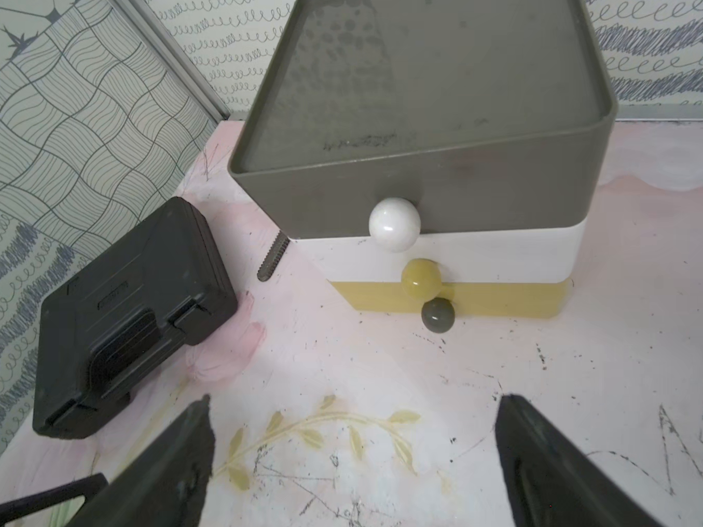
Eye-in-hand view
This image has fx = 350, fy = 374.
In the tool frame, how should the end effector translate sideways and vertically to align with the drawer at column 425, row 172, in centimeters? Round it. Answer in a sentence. In gripper coordinates, pointing the fingers straight at the drawer at column 425, row 172 calls for a shift of 3 cm to the right and 3 cm up.
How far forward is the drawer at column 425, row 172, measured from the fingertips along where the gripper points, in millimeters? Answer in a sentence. Counting only the direction the gripper points, the drawer at column 425, row 172 is ahead of the jaw tips by 103 mm.
